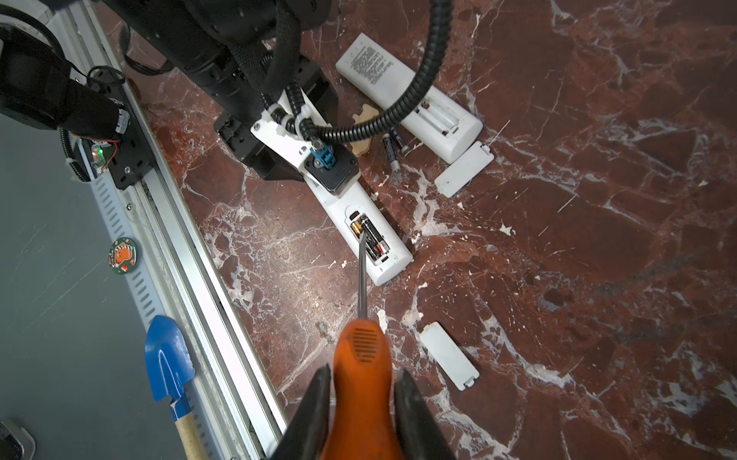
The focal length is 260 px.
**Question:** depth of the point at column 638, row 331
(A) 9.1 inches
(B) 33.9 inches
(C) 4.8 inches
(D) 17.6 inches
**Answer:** A

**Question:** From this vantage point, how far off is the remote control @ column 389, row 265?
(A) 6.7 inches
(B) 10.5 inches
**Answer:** B

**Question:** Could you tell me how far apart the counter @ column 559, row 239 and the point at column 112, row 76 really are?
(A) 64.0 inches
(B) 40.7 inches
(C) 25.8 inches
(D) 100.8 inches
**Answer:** C

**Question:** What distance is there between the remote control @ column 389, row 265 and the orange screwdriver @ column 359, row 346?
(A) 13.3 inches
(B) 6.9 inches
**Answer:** B

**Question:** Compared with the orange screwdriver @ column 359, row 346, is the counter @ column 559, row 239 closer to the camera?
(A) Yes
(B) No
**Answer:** B

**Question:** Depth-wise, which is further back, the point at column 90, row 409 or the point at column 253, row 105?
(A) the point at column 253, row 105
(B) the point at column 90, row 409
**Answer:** B

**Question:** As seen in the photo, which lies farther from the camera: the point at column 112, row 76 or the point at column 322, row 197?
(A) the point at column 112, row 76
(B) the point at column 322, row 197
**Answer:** A

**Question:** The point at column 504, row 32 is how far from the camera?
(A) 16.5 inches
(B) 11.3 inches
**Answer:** B

